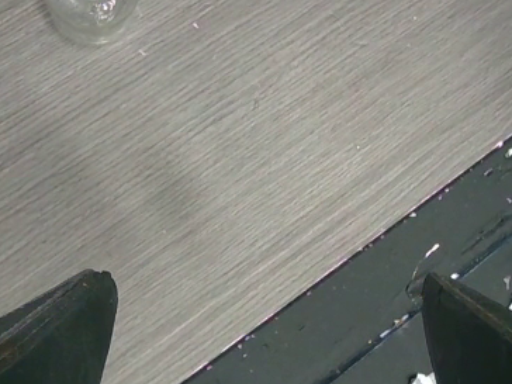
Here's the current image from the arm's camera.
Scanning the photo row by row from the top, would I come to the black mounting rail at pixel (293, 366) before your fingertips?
No.
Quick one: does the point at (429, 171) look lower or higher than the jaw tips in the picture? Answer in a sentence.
In the picture, the point at (429, 171) appears higher than the jaw tips.
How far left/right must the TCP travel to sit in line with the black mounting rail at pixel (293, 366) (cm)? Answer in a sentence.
In the left-right direction, the black mounting rail at pixel (293, 366) is displaced from the claw by 1.3 cm to the right.
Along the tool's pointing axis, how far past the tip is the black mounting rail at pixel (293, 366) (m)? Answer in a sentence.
In the pointing direction, the distance still to close between the jaws and the black mounting rail at pixel (293, 366) is 0.071 m.
